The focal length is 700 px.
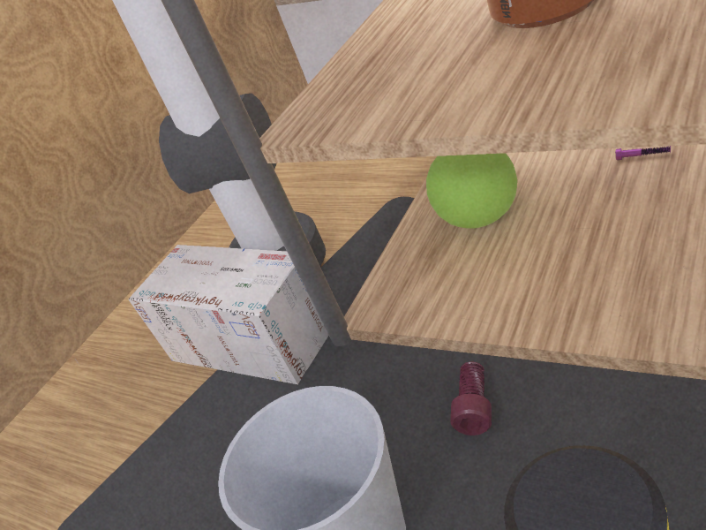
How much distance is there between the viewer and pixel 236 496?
0.36 metres

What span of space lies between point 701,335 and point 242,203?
347 mm

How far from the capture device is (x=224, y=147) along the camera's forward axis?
53.3cm

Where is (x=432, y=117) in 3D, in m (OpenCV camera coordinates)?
(0.045, -0.083, 0.395)

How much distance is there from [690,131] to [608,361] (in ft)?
0.56

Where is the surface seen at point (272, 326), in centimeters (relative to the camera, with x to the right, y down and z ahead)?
(-5.6, 4.3, 49.2)

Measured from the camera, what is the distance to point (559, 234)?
1.756 feet

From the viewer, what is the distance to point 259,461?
0.39 meters

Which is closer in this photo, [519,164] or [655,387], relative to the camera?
[655,387]

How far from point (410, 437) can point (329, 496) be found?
0.211 feet

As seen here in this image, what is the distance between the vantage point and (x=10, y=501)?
1.738ft

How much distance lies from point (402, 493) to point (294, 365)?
13.5 cm

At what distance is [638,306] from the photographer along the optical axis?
1.496 feet

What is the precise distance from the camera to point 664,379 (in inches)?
16.59

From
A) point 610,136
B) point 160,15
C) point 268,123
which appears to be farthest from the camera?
point 268,123

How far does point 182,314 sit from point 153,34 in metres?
0.20

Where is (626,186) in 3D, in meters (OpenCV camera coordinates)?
(0.214, -0.061, 0.552)

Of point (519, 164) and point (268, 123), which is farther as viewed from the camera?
point (519, 164)

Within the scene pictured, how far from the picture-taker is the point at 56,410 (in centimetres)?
59.6

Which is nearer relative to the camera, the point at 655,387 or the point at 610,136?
the point at 610,136

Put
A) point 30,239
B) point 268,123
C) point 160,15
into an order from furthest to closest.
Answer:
point 30,239, point 268,123, point 160,15

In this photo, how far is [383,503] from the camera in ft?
1.15

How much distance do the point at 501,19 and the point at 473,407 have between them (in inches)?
9.55
